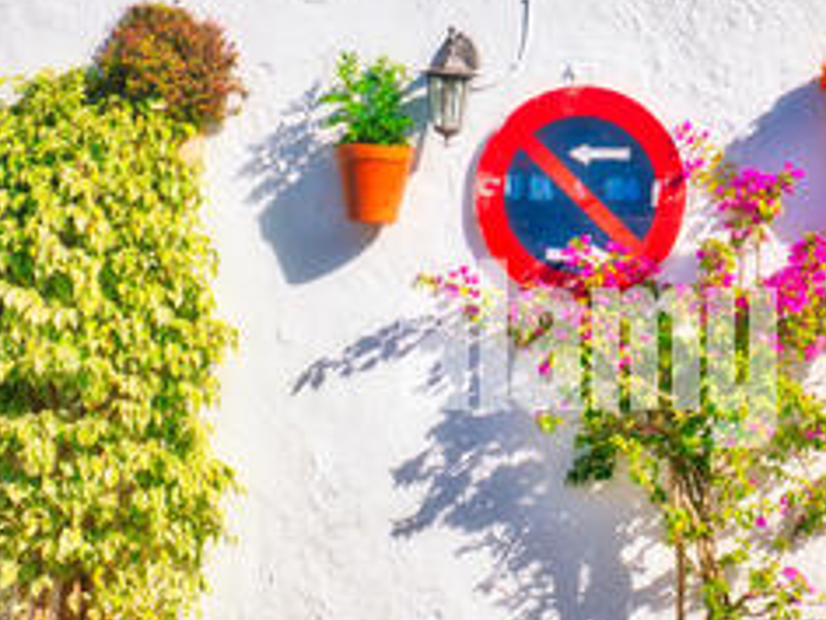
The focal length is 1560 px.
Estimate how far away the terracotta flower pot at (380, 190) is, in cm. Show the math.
Edges: (375, 143), (375, 226)
Real size ≈ 29.1 cm
Size in the image = 226 - 143 = 83 px
Depth = focal length * real size / size in the image = 1560 * 29.1 / 83 = 546.9 cm
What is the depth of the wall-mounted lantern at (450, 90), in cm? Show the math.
Edges: (465, 32), (434, 132)
Real size ≈ 36.7 cm
Size in the image = sqrt((465 - 434)^2 + (132 - 32)^2) = 105 px
Depth = focal length * real size / size in the image = 1560 * 36.7 / 105 = 545.3 cm
